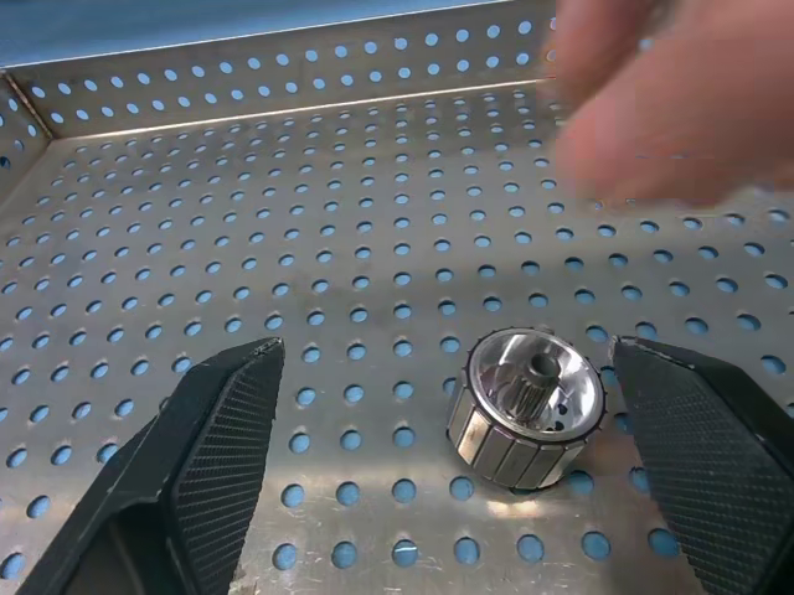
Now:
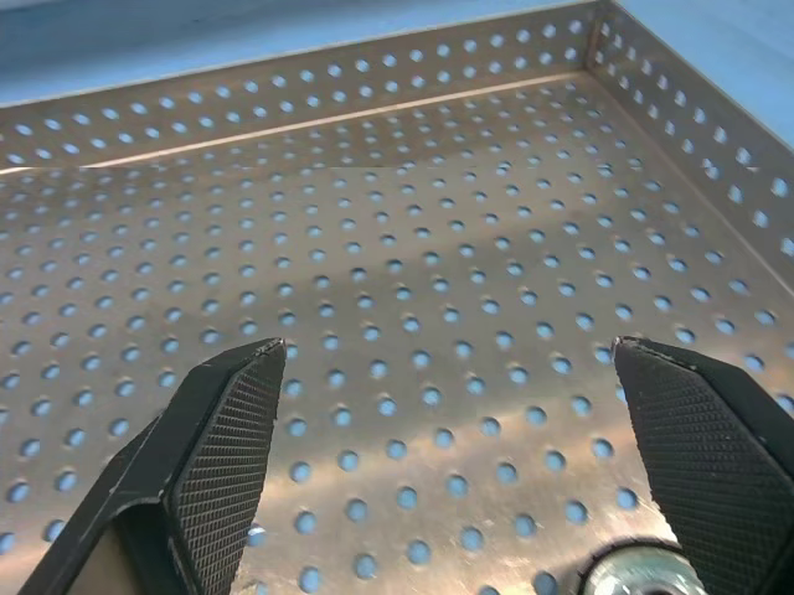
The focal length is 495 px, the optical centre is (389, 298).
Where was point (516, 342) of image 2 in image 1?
hidden
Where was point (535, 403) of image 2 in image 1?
hidden
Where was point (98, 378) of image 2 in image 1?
hidden
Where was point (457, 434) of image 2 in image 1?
hidden
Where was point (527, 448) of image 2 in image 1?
hidden
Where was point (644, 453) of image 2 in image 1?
on the gripper
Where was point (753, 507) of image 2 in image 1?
on the gripper
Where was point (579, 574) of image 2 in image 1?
out of view
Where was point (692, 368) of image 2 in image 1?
on the gripper
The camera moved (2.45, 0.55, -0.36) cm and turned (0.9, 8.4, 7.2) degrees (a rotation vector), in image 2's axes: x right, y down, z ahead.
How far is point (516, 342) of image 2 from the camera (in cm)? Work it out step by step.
In image 1: hidden, so can't triangulate
Estimated depth: about 20.7 cm
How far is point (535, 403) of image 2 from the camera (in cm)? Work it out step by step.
In image 1: hidden, so can't triangulate
Estimated depth: about 19.3 cm
